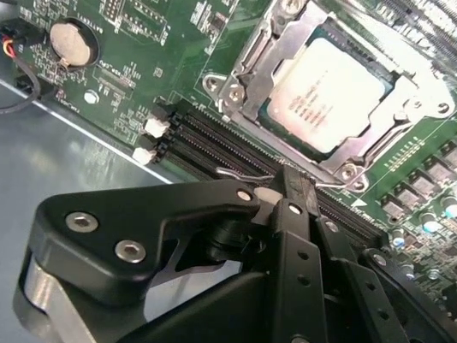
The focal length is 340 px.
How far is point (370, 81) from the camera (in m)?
0.148
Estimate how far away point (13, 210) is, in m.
0.240
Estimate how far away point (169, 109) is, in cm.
16.6
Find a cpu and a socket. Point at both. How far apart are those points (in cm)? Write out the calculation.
Cpu: at (325, 90), depth: about 15.4 cm
Socket: at (253, 64), depth: about 15.4 cm
Offset in the image plane: about 3.5 cm
Depth offset = 15.4 - 15.4 = 0.0 cm
Straight-line distance = sqrt(offset in the image plane^2 + depth offset^2) = sqrt(3.5^2 + 0.0^2) = 3.5 cm
